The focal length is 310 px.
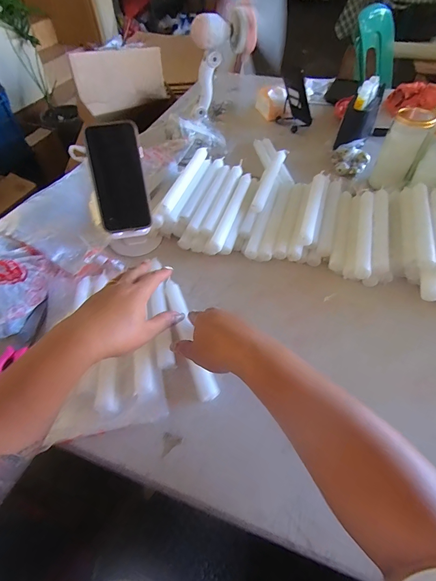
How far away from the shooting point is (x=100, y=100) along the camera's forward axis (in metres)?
1.035

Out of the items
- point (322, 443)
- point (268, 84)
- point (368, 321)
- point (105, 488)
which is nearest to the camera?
point (322, 443)

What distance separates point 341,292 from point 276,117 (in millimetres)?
636

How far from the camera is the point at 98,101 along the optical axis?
1.027m

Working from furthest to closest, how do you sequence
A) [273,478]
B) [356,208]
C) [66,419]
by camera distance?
[356,208] > [66,419] > [273,478]

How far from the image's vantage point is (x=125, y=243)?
56.0 cm

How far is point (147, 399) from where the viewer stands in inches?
15.23

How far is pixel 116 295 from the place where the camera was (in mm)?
313

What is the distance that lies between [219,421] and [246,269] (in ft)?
0.825

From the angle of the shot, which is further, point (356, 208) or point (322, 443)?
point (356, 208)

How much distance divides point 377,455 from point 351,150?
670 mm

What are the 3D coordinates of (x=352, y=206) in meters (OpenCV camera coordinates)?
(0.247, -0.154, 0.570)

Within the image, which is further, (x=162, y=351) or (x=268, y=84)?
(x=268, y=84)

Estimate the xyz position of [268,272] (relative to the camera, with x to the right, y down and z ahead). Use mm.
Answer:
(85, -30, 519)

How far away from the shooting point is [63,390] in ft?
0.951

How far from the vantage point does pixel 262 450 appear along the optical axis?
35.1 cm

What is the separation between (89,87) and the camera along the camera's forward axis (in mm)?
992

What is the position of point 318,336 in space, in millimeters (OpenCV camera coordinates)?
(143, 65, 440)

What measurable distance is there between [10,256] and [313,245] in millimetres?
472

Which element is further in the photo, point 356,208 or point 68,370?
point 356,208

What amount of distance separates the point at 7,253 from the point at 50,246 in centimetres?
5.7

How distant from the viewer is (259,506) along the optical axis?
0.328 metres

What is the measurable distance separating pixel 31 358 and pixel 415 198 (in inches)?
24.48
